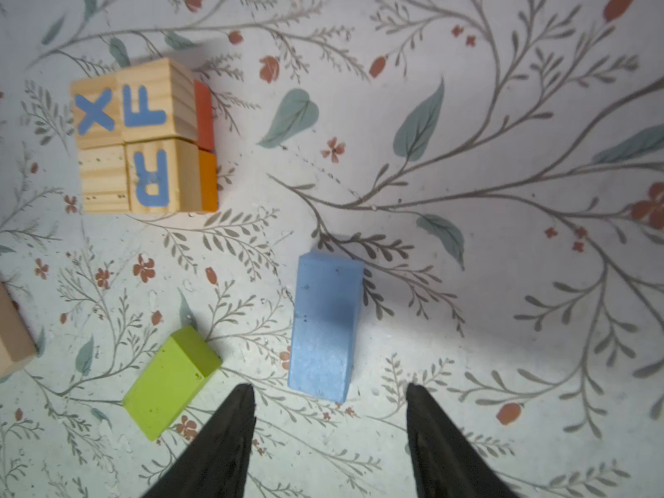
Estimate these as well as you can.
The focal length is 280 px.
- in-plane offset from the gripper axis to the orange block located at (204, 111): 6.1 cm left, 8.0 cm up
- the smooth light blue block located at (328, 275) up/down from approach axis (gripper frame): 2.0 cm up
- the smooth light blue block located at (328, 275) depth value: 12.3 cm
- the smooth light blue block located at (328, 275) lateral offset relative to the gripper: 0.1 cm right
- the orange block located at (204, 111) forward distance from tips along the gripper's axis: 9.0 cm
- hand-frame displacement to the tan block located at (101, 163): 10.6 cm left, 6.0 cm up, 7.3 cm forward
